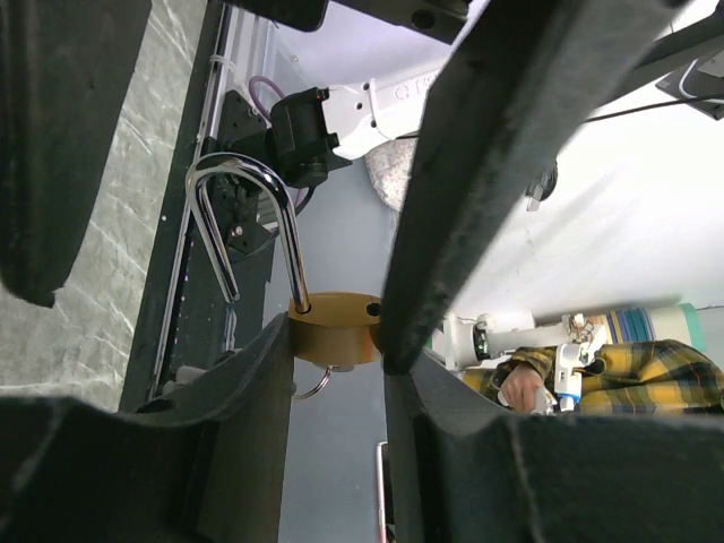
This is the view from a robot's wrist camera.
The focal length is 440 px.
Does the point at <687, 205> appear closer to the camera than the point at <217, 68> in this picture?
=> No.
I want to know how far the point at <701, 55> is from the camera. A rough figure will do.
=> 32 centimetres.
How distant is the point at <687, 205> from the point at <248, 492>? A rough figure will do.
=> 156 centimetres.
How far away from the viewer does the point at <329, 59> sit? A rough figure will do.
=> 73 centimetres.
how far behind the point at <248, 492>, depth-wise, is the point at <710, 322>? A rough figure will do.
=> 179 centimetres.
